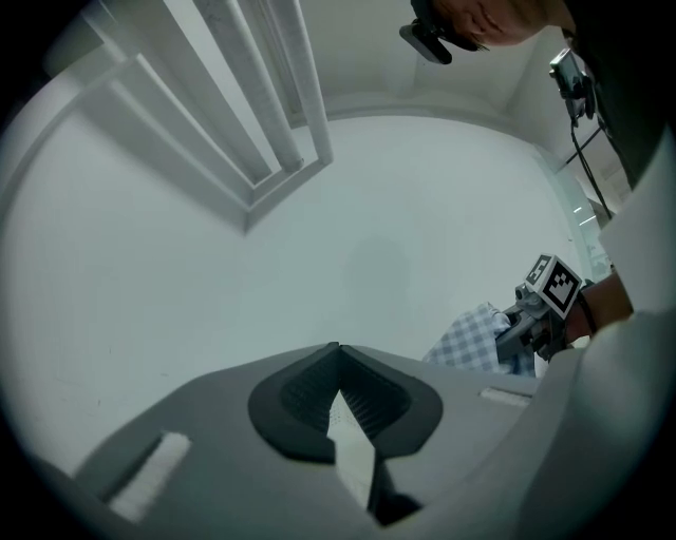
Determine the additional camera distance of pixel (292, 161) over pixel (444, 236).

Approximately 6.5 inches.

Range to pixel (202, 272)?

Approximately 21.7 inches.

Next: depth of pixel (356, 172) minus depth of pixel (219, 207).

Approximately 7.1 inches.

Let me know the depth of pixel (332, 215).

Approximately 31.2 inches.

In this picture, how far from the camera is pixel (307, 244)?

Approximately 30.5 inches.

